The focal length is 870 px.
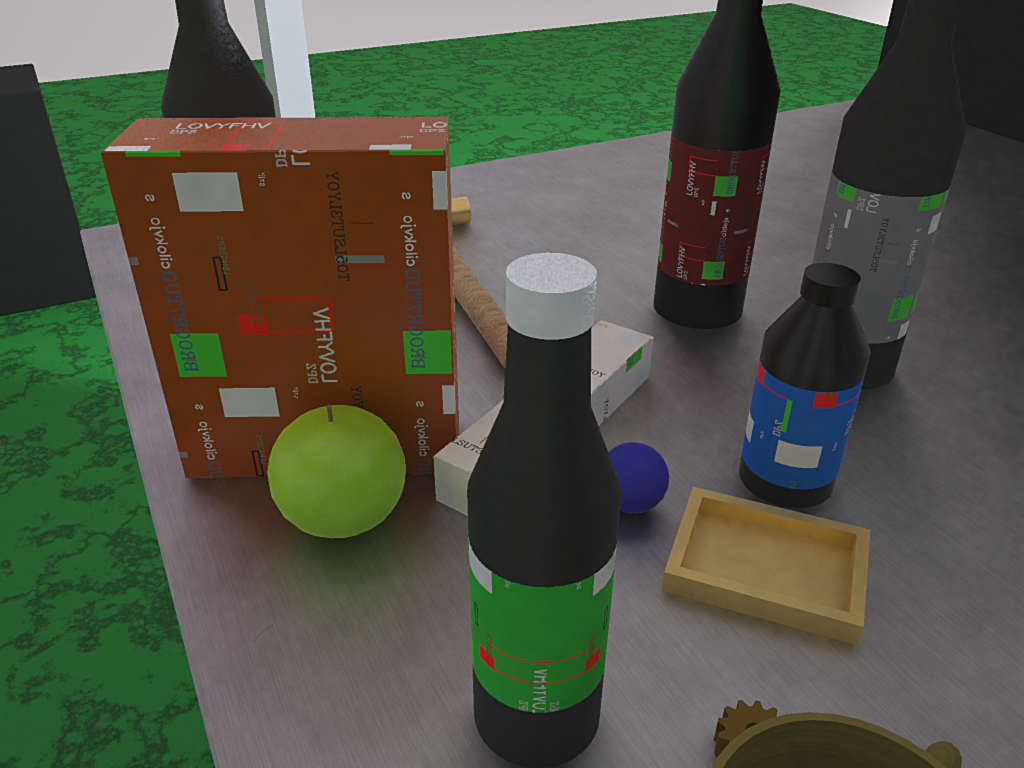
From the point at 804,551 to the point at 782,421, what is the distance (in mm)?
75

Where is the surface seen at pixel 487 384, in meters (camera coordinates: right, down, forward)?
(-0.018, 0.000, 0.649)

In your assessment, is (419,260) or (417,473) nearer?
(419,260)

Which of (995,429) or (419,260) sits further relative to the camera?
(995,429)

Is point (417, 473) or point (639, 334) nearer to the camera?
point (417, 473)

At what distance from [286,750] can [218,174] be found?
283 mm

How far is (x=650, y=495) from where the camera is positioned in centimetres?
50.8

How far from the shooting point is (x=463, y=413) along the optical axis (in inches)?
24.33

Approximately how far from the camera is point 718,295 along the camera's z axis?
70.3 centimetres

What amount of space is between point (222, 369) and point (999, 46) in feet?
3.584

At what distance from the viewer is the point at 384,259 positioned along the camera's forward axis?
0.476m

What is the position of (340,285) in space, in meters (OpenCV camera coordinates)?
(-0.095, -0.055, 0.484)

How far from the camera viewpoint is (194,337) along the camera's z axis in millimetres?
499

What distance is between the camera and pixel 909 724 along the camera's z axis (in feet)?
1.344

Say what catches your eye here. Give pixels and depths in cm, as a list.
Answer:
- box (292, 277): 48.0 cm
- tray (771, 564): 49.2 cm

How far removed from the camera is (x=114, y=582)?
150.5cm

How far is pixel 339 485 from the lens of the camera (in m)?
0.469

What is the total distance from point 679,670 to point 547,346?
22.6 cm
